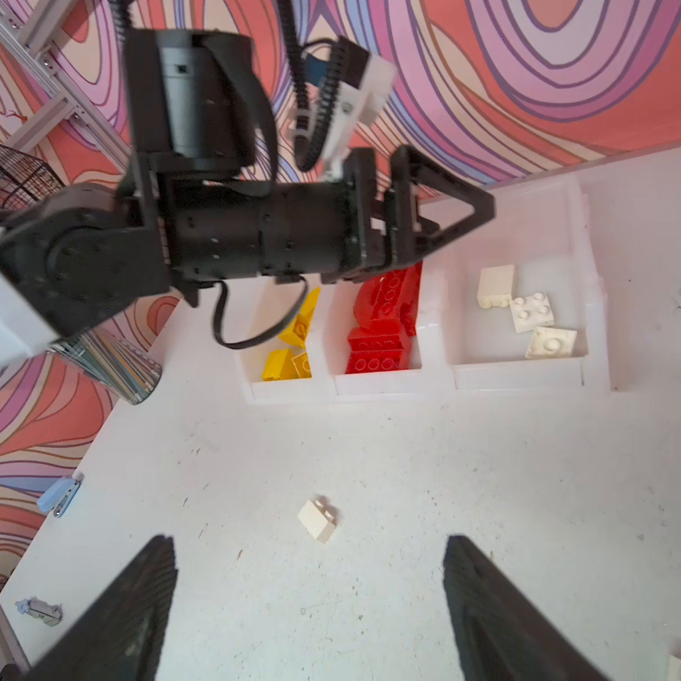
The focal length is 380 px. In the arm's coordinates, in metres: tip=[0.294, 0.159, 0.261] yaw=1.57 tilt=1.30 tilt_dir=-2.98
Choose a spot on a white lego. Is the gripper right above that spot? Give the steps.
White lego: pixel (497, 277)
Going straight down, the gripper lands at: (501, 670)
Error right in the image ≈ 0.107 m
Error up in the image ≈ 0.286 m
Image right, in the arm's axes = (cos(yaw), sin(yaw)) = (cos(1.57), sin(1.57)) = (0.001, 1.000)
Image up, in the arm's axes = (-sin(yaw), cos(yaw)) = (-1.000, 0.001)
Move = error right × image right + error up × image up = 0.107 × (0.001, 1.000) + 0.286 × (-1.000, 0.001) = (-0.286, 0.107) m
Target = tip + move = (0.294, 0.159) + (-0.286, 0.107) = (0.008, 0.266) m
Distance to move = √((-0.286)² + 0.107²) = 0.305 m
Lined up (within 0.02 m)? 0.305 ≥ 0.02, so no
